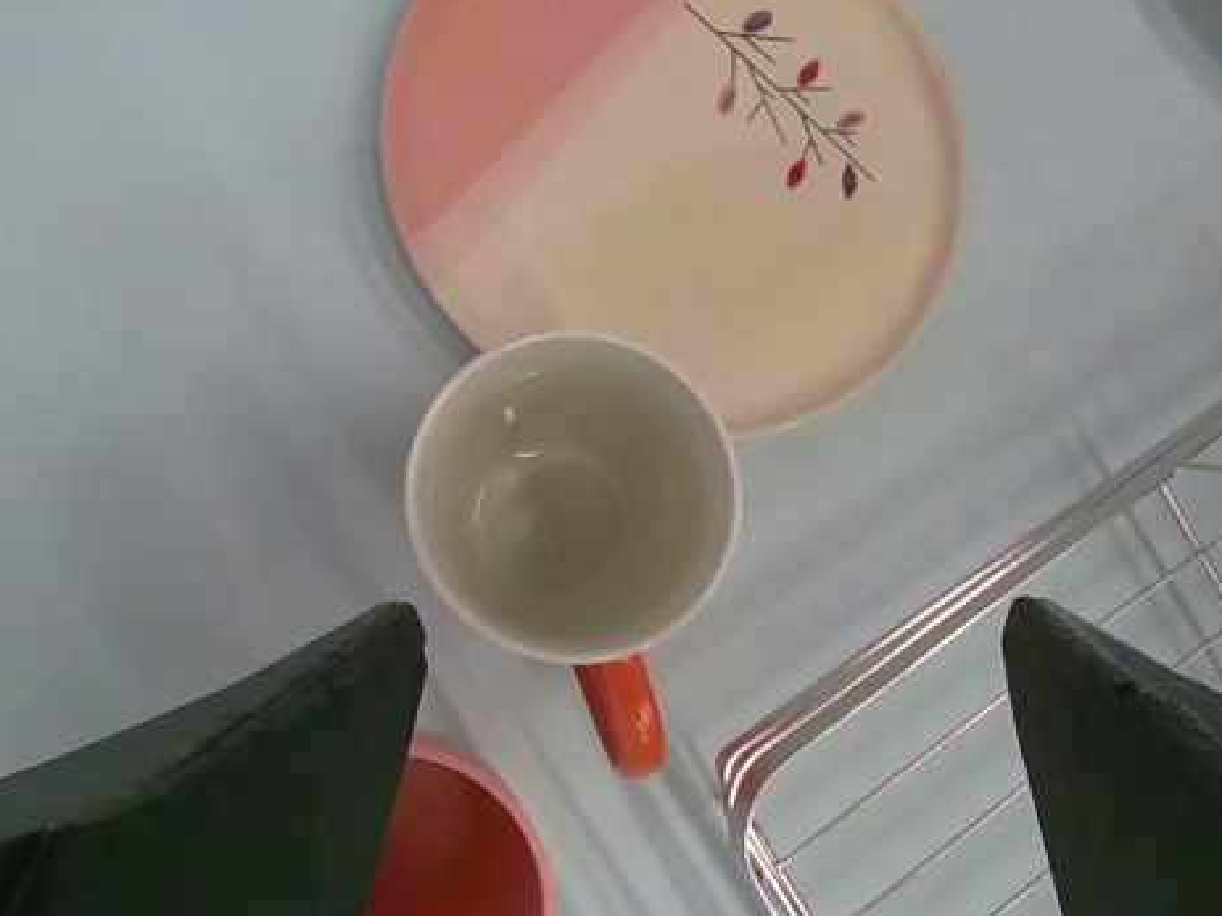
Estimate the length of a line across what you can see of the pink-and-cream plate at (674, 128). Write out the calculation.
Actual size ~ 21.0 cm
Edges: (396, 42), (959, 230)
Size in pixels = sqrt((959 - 396)**2 + (230 - 42)**2) = 594 px
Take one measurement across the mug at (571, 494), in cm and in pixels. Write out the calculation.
Actual size ~ 8.2 cm
Edges: (454, 379), (693, 614)
Size in pixels = sqrt((693 - 454)**2 + (614 - 379)**2) = 335 px
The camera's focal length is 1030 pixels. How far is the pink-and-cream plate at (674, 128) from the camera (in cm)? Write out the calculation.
Depth = focal length * actual size / size in pixels = 1030 * 21.0 / 594 = 36.4 cm
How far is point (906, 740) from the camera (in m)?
0.371
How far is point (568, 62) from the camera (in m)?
0.361
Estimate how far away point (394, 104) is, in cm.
34.1
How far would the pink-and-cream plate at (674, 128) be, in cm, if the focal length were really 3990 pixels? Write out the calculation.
Depth = focal length * actual size / size in pixels = 3990 * 21.0 / 594 = 141.1 cm
